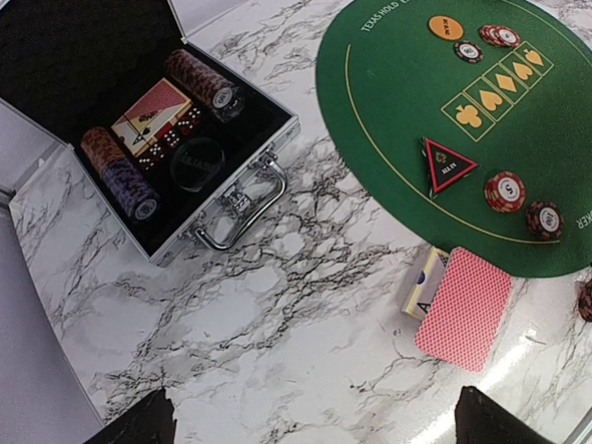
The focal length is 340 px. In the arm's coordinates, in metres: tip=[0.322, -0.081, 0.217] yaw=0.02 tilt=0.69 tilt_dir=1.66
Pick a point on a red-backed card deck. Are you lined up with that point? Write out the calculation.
Red-backed card deck: pixel (458, 331)
Going straight down, the gripper lands at: (327, 354)
Gap right in the image ≈ 0.111 m
Gap up in the image ≈ 0.016 m
Image right, in the arm's axes = (cos(yaw), sin(yaw)) = (cos(0.02), sin(0.02)) = (1.000, 0.020)
Image up, in the arm's axes = (-sin(yaw), cos(yaw)) = (-0.020, 1.000)
Move = gap right × image right + gap up × image up = 0.111 × (1.000, 0.020) + 0.016 × (-0.020, 1.000) = (0.111, 0.018) m
Target = tip + move = (0.322, -0.081) + (0.111, 0.018) = (0.433, -0.063) m
Distance to move = √(0.111² + 0.018²) = 0.112 m
Lined up (within 0.02 m)? 0.112 ≥ 0.02, so no
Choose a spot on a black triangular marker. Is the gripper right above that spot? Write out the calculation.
Black triangular marker: pixel (449, 165)
Going straight down, the gripper lands at: (327, 354)
Gap right in the image ≈ 0.130 m
Gap up in the image ≈ 0.177 m
Image right, in the arm's axes = (cos(yaw), sin(yaw)) = (cos(0.02), sin(0.02)) = (1.000, 0.020)
Image up, in the arm's axes = (-sin(yaw), cos(yaw)) = (-0.020, 1.000)
Move = gap right × image right + gap up × image up = 0.130 × (1.000, 0.020) + 0.177 × (-0.020, 1.000) = (0.126, 0.180) m
Target = tip + move = (0.322, -0.081) + (0.126, 0.180) = (0.448, 0.099) m
Distance to move = √(0.126² + 0.180²) = 0.220 m
Lined up (within 0.02 m)? 0.220 ≥ 0.02, so no
